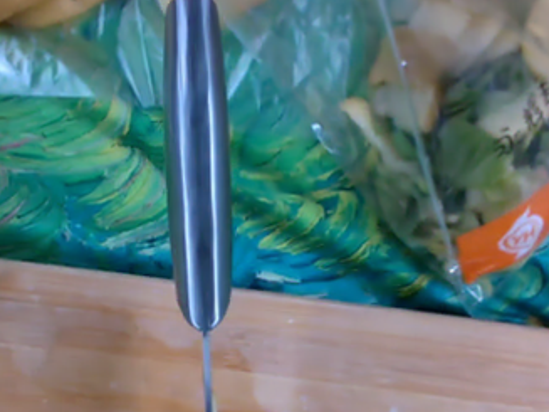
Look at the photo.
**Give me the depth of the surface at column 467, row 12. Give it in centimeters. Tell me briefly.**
The camera is 35.8cm from the surface at column 467, row 12.

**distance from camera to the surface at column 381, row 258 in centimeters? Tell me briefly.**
It's 37.1cm away.

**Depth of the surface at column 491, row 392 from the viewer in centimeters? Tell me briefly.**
Approximately 36.7cm.

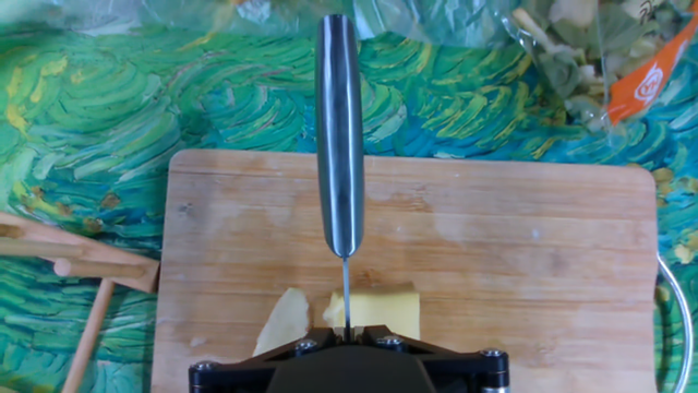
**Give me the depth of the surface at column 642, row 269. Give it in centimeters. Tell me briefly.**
The camera is 33.9cm from the surface at column 642, row 269.

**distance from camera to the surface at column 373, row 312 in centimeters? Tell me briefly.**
It's 30.9cm away.

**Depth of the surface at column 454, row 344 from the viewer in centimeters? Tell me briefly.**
Approximately 33.2cm.

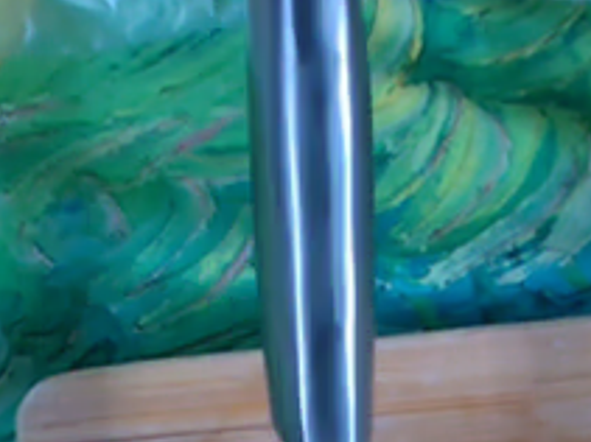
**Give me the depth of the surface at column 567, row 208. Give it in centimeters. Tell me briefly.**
The camera is 31.7cm from the surface at column 567, row 208.

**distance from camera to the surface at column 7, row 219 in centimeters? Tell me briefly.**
It's 31.6cm away.

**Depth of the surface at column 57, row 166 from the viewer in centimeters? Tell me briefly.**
Approximately 31.9cm.

